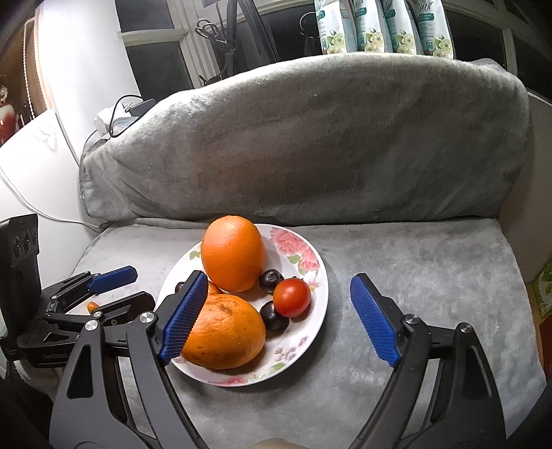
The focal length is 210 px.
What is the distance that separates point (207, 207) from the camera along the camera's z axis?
11.62 inches

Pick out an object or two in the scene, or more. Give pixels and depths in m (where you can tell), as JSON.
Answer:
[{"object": "large grey cushion", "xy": [311, 138], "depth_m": 0.197}, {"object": "red tomato", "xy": [291, 298], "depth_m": 0.154}, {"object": "small orange fruit", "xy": [92, 306]}, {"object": "white flowered plate", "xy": [311, 331], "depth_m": 0.142}]

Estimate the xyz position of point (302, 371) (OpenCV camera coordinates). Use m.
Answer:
(0.020, 0.124, 0.140)

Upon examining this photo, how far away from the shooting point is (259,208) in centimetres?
27.2

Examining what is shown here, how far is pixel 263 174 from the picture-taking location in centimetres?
23.5

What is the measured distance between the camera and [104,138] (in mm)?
383

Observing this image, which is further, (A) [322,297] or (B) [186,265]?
(B) [186,265]

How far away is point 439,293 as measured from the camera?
15.0cm

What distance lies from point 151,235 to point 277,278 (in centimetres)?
28.4

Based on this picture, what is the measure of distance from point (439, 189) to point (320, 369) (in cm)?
21.8

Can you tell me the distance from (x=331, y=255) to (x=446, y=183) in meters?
0.158

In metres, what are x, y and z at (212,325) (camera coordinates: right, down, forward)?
(-0.043, 0.069, 0.121)

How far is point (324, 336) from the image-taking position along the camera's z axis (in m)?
0.160

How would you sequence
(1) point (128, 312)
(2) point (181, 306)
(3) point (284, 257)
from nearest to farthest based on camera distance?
(2) point (181, 306) < (1) point (128, 312) < (3) point (284, 257)

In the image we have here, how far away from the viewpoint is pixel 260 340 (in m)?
0.137

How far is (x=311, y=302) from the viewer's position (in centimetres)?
16.5

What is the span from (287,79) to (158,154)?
0.635ft

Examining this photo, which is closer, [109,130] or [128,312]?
[128,312]
